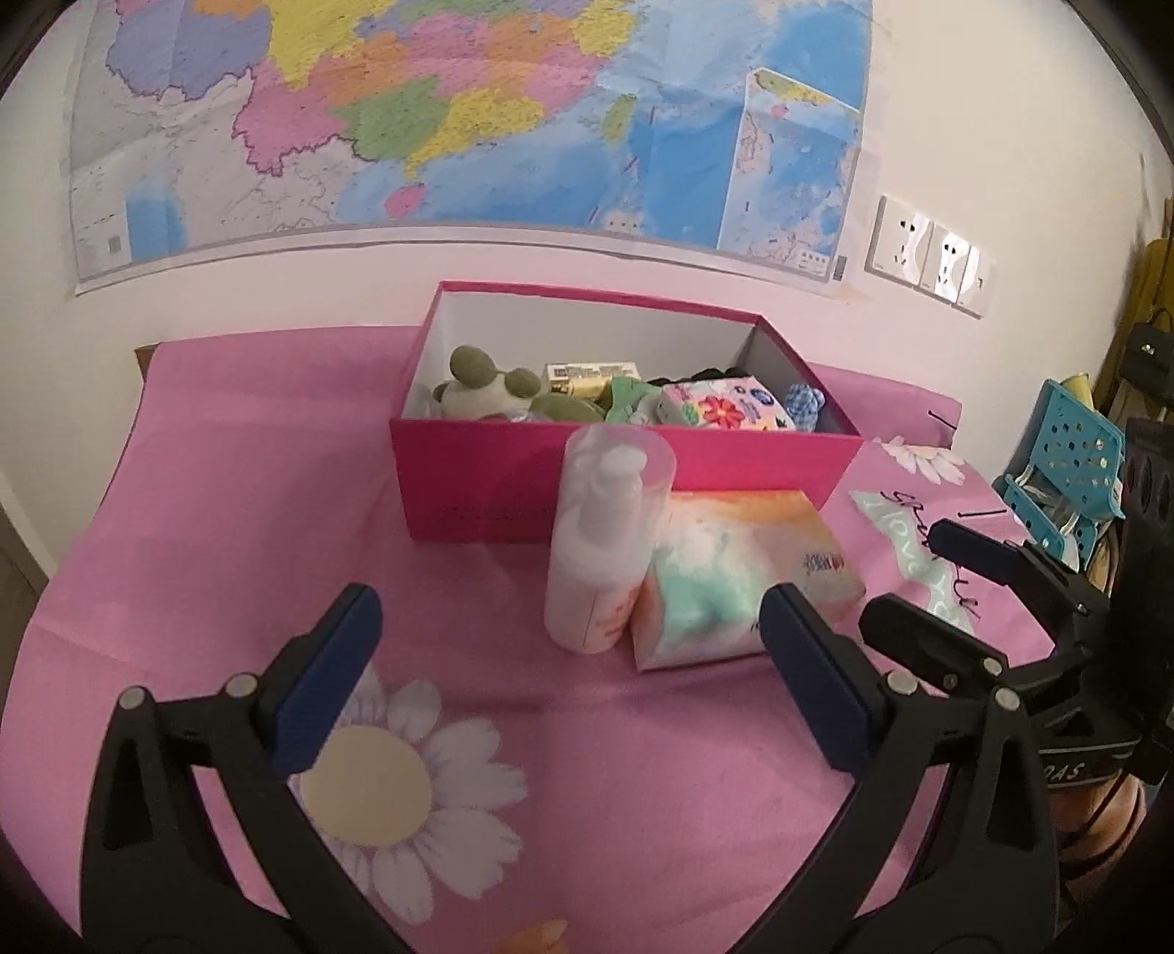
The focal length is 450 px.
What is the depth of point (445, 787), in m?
0.15
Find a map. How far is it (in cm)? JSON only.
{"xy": [674, 124], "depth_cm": 28.8}
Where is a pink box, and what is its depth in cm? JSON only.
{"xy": [475, 481], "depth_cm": 23.4}
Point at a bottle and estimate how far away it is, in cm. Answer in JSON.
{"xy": [617, 468], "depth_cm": 16.3}
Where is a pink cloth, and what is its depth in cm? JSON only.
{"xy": [674, 800], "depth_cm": 15.8}
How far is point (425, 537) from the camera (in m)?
0.26
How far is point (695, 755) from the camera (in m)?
0.18
